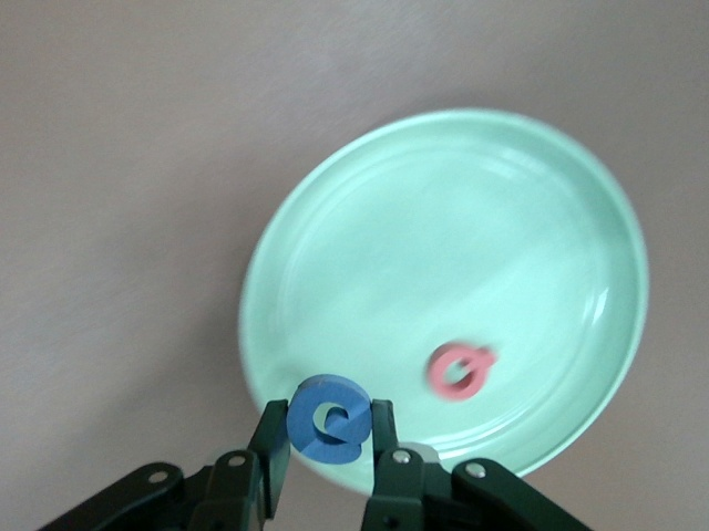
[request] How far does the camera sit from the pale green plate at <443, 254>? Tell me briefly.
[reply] Looks like 220 mm.
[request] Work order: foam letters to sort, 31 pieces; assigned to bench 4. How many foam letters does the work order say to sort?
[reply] The work order says to sort 31 pieces.
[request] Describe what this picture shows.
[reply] A black gripper holds a blue letter Q over the edge of a pale green plate with a pink letter Q on it.
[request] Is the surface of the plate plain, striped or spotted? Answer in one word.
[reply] Plain
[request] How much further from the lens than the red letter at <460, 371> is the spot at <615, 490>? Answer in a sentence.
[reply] It's 44 mm farther away.
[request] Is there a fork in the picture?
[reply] No, there isn't.
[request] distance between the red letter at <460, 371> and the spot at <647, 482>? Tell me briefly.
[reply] Straight line: 166 mm.
